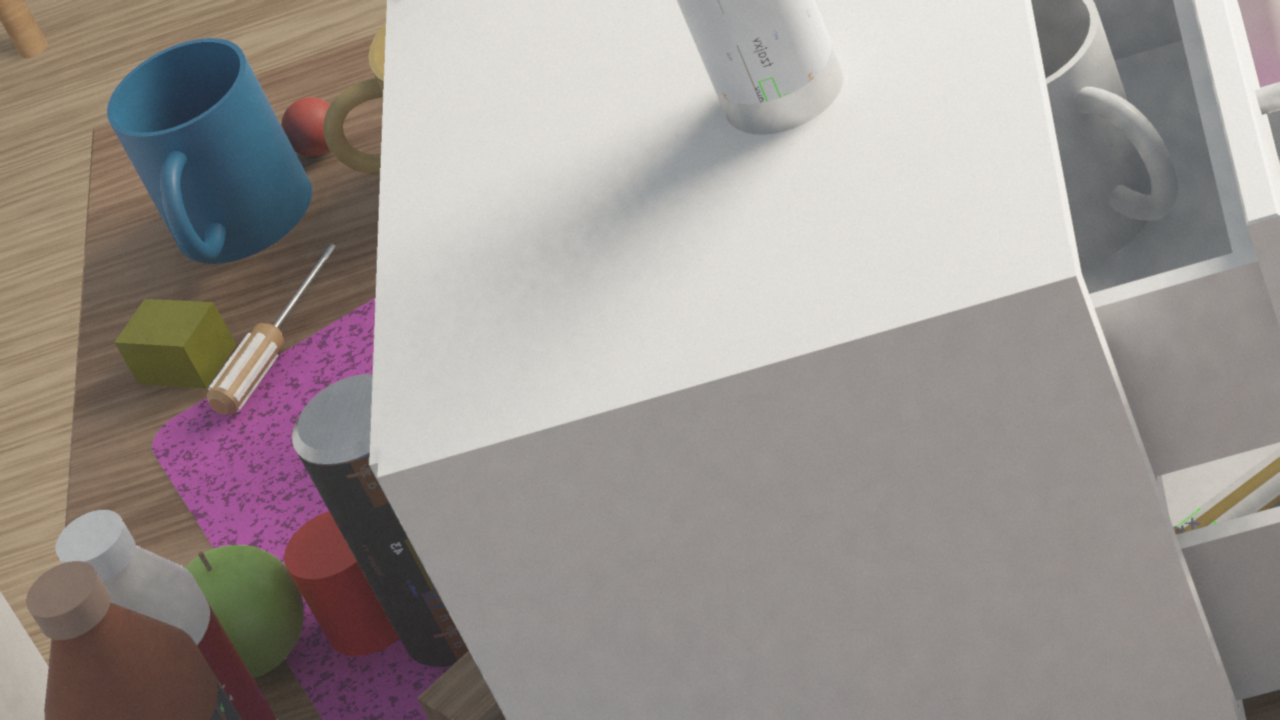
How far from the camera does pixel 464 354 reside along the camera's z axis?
1.400m

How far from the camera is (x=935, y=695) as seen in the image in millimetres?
1441

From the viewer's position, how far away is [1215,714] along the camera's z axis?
4.763ft

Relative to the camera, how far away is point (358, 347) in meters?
1.873

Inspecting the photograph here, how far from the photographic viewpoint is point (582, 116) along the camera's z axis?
1484 mm

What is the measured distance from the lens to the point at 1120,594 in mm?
1411

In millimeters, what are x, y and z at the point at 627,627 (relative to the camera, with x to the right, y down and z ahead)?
(-5, 98, 1414)

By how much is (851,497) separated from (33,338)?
6.385ft

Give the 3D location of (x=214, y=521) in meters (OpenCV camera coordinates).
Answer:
(-0.199, 0.075, 1.812)

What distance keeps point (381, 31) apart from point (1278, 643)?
651 mm

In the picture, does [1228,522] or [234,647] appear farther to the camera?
[234,647]

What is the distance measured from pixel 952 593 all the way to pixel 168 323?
0.603 metres

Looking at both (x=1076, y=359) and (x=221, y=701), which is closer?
(x=1076, y=359)

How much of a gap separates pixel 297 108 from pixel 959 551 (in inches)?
27.27

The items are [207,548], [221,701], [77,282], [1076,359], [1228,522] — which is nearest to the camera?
[1076,359]

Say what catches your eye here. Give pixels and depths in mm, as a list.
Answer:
- block (175,343): 1878 mm
- ball (306,126): 1987 mm

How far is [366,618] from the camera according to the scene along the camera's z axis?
169.2 cm

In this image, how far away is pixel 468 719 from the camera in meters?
1.583
